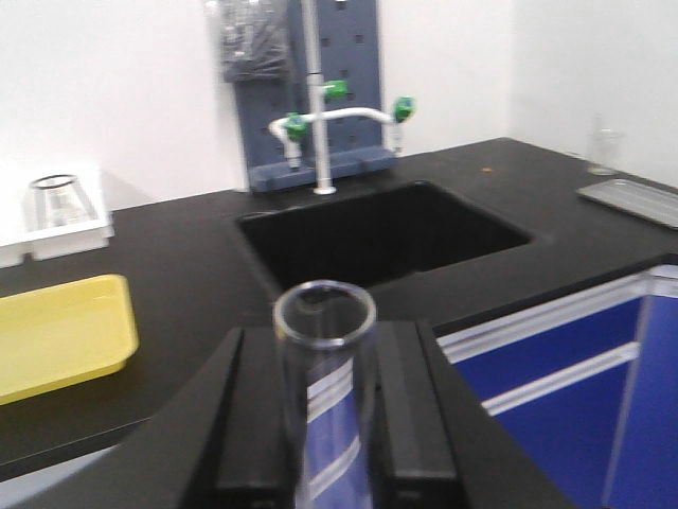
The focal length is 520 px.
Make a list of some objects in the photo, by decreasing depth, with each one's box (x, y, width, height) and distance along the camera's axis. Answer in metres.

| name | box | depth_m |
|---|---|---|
| black sink | [238, 182, 292, 106] | 1.290 |
| blue panel | [234, 0, 161, 191] | 1.287 |
| clear glass | [587, 128, 37, 48] | 1.259 |
| white faucet | [268, 0, 146, 195] | 1.191 |
| blue panel | [609, 297, 69, 212] | 1.177 |
| gray metal tray | [577, 179, 101, 50] | 1.103 |
| clear glass | [30, 174, 66, 55] | 1.072 |
| blue panel | [497, 365, 130, 144] | 1.032 |
| blue cabinet | [439, 266, 239, 243] | 0.994 |
| blue panel | [456, 299, 185, 101] | 0.877 |
| yellow tray | [0, 275, 138, 130] | 0.793 |
| clear glass | [273, 280, 103, 229] | 0.100 |

